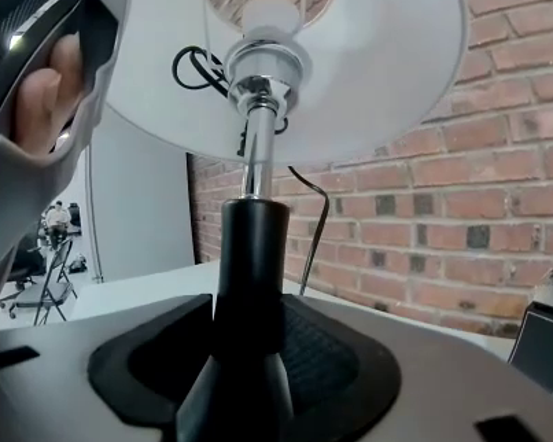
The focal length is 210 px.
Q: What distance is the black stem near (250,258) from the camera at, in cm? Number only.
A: 9.9
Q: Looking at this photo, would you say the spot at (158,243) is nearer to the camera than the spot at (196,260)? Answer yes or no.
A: Yes.
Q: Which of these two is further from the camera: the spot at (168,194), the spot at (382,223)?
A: spot at (168,194)
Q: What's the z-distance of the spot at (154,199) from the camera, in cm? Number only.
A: 93.7
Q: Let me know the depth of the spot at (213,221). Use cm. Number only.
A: 101.6
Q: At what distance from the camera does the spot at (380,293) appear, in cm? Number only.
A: 45.6
